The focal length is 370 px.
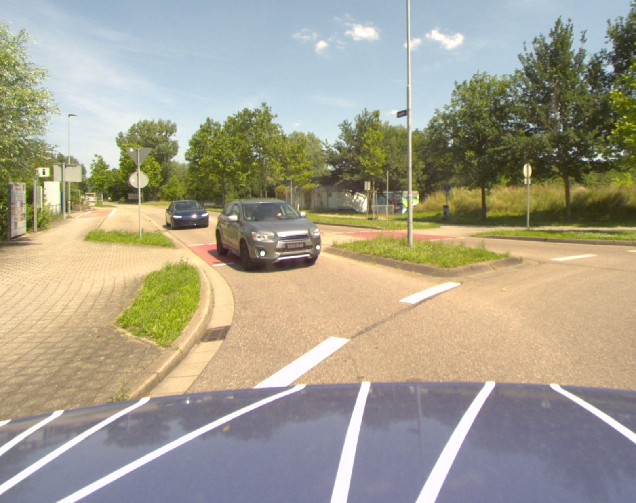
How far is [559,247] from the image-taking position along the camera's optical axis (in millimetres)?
11593

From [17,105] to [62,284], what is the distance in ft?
20.4

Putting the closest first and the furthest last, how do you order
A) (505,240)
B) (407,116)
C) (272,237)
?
(272,237), (407,116), (505,240)

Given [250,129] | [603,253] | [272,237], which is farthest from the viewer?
[250,129]

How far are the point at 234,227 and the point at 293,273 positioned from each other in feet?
6.04

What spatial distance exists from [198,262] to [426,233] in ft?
35.8

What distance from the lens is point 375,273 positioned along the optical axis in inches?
332

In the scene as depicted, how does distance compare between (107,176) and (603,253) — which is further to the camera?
(107,176)

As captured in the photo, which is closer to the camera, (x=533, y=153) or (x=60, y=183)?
(x=533, y=153)

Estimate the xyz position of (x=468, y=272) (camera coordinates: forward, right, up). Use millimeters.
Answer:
(7405, 3150, -443)

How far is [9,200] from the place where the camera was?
48.1 feet

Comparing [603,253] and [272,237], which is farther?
[603,253]

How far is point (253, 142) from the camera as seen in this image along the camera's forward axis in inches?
1564

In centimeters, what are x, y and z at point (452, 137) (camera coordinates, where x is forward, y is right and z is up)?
(2372, 945, 784)

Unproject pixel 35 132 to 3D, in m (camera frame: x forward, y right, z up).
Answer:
(11.14, -7.81, 3.43)

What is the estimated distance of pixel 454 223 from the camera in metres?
25.1

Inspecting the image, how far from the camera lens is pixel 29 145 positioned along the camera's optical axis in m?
11.5

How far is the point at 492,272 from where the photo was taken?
7.61 metres

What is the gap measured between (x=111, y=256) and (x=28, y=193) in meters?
8.98

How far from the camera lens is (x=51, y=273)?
944 centimetres

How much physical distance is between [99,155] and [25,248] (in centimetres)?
8104

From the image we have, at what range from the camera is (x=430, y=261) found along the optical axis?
8128mm

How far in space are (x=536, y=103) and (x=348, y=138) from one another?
20249 mm
